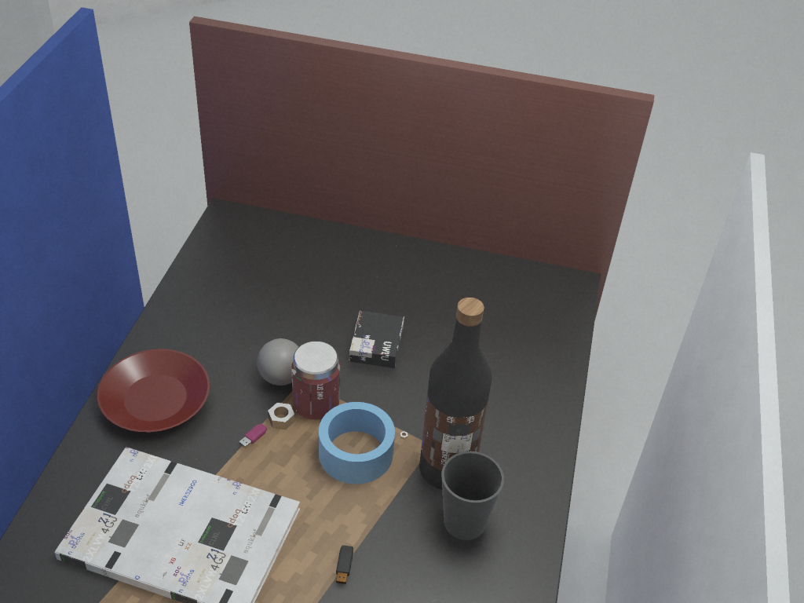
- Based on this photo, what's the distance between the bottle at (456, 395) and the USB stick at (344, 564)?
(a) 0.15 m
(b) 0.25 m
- b
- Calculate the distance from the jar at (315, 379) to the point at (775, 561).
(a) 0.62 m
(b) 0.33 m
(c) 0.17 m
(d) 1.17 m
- a
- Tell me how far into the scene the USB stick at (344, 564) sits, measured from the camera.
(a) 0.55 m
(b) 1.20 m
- b
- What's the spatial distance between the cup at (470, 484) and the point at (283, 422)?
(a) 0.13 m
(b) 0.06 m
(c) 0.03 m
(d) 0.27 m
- d
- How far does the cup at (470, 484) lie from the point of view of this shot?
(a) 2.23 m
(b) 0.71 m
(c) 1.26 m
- c
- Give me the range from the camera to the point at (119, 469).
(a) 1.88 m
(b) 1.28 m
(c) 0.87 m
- b
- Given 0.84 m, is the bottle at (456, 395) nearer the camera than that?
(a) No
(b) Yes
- a
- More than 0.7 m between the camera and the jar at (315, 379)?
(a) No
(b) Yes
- b
